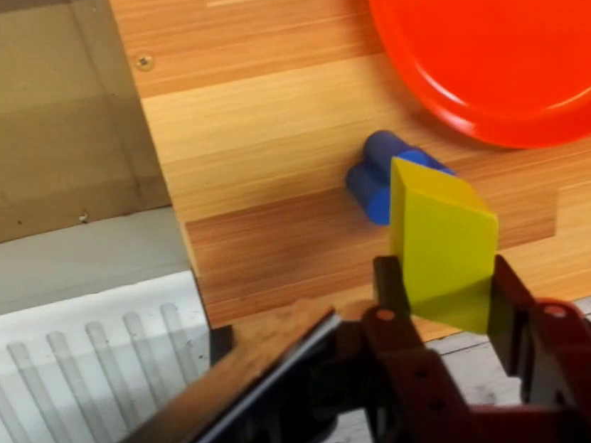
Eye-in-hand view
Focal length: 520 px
Input: What distance separates the plate at pixel (542, 49) from the camera?
Output: about 241 mm
Input: What distance separates the yellow block at pixel (449, 255) from the camera?
Output: about 154 mm
Input: What distance separates point (3, 372) from the camera?
Output: about 292 mm
Input: What distance separates point (582, 375) from the camera?
Output: about 92 mm
Input: What distance separates the counter at pixel (272, 141) from the camera?
Output: about 244 mm
